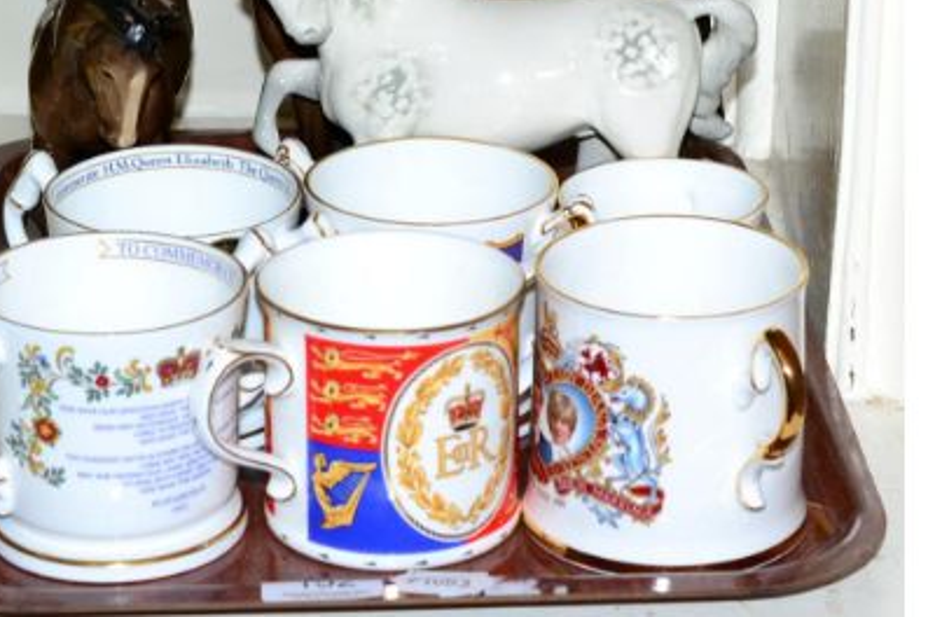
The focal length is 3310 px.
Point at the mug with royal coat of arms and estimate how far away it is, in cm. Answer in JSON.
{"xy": [669, 393], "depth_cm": 94.1}
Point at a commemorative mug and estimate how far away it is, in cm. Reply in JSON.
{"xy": [92, 405], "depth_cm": 94.3}
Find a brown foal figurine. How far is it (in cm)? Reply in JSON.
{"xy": [108, 52], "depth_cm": 110.7}
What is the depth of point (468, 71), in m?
1.072
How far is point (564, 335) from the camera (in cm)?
95.3
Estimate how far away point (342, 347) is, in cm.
94.0
